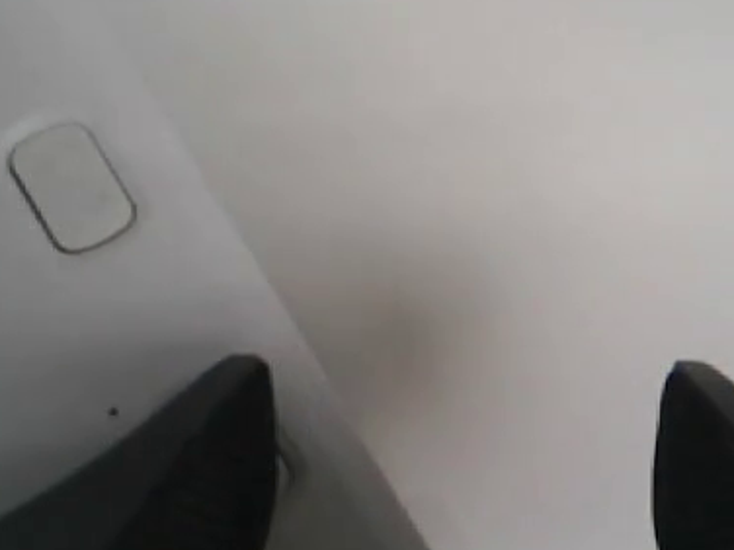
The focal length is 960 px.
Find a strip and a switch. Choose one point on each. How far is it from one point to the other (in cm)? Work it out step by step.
Strip: at (8, 371), depth ≈ 11.7 cm
Switch: at (75, 188), depth ≈ 12.4 cm
Offset in the image plane ≈ 2.3 cm
Depth offset = 12.4 - 11.7 = 0.7 cm
Distance = sqrt(offset in the image plane^2 + depth offset^2) = sqrt(2.3^2 + 0.7^2) = 2.4 cm
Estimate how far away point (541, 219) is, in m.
0.166
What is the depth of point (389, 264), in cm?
15.8
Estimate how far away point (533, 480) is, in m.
0.156
